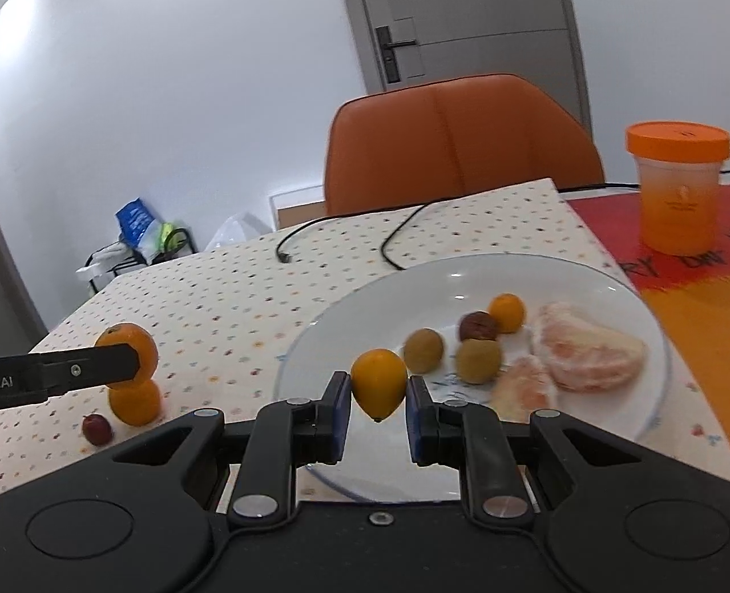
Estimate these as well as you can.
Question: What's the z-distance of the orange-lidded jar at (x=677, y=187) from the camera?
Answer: Somewhere near 0.276 m.

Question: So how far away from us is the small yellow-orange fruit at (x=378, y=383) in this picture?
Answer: Somewhere near 0.131 m.

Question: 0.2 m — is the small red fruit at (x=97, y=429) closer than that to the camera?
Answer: no

